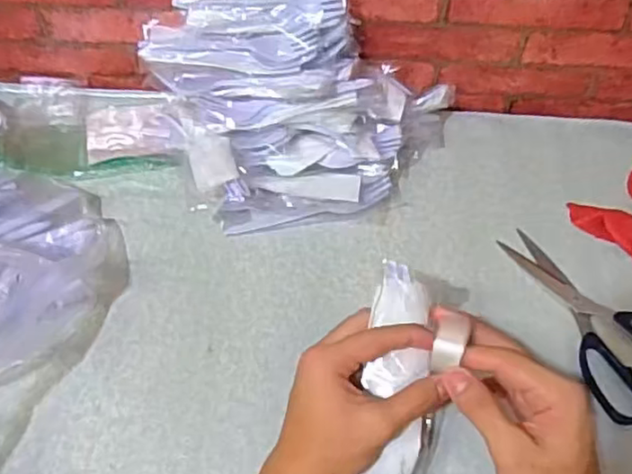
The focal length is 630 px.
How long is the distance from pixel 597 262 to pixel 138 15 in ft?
1.525

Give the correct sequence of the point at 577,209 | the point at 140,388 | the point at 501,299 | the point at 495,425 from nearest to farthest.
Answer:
the point at 495,425
the point at 140,388
the point at 501,299
the point at 577,209

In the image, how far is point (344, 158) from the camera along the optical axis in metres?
0.564

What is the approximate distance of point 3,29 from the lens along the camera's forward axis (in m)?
0.611

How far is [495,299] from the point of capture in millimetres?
525

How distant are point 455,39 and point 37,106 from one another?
40.6 cm

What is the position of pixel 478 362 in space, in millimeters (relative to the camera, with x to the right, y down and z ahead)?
(104, 81, 403)

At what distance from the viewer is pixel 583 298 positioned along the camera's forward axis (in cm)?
52.2

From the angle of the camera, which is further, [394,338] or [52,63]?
[52,63]

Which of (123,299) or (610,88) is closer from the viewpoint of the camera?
(123,299)

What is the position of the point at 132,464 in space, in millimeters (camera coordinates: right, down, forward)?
(-128, 159, 433)

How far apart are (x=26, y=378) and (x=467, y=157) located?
431 millimetres

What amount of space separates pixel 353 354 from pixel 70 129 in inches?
14.90

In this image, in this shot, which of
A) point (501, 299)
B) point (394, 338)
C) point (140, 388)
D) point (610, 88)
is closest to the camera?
point (394, 338)

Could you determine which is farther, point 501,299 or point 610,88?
point 610,88

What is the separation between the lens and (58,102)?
634 mm

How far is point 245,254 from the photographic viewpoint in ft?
1.779

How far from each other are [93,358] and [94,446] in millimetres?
71

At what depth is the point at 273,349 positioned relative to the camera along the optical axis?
490 millimetres

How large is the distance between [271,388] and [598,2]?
43.2 centimetres

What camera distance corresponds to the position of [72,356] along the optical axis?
1.573ft

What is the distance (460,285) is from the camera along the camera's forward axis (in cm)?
52.8

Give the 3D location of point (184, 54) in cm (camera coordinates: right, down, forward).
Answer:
(-11.2, -15.5, 55.4)
